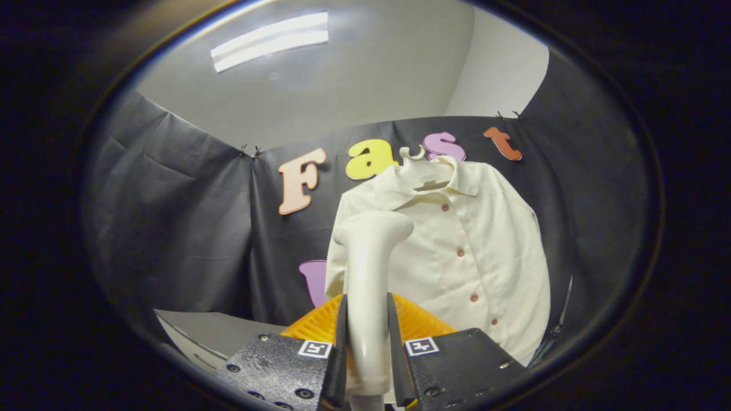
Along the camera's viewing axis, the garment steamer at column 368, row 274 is 5.4 inches out.
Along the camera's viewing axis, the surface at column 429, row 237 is 12.2 inches out.
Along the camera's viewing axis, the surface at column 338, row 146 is 34.7 inches out.
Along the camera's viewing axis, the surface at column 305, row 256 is 26.7 inches out.
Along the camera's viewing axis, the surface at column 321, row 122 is 76.1 inches out.
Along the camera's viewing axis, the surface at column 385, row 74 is 58.2 inches out.
